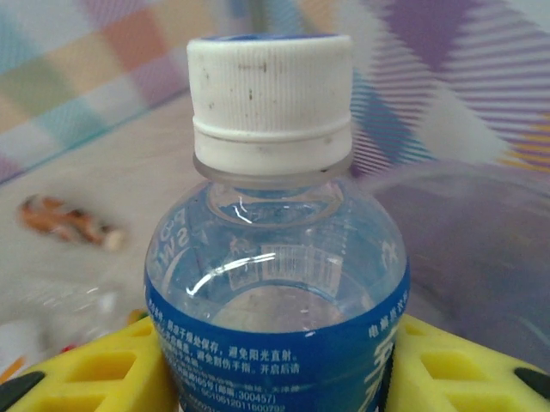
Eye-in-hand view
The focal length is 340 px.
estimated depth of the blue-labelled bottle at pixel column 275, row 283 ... 6.7 cm.
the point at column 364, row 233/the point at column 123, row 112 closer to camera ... The point at column 364, row 233.
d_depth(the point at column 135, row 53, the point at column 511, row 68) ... 32.2 cm.
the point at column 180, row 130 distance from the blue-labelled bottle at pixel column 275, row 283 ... 60.6 cm.
